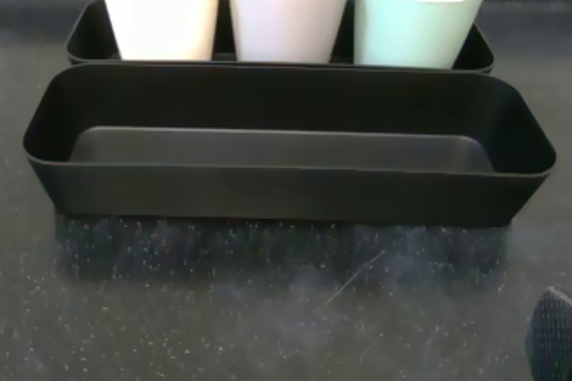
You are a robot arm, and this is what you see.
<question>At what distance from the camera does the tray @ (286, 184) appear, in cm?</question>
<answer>26.5 centimeters</answer>
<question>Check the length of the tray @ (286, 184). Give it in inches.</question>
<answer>10.4 inches</answer>
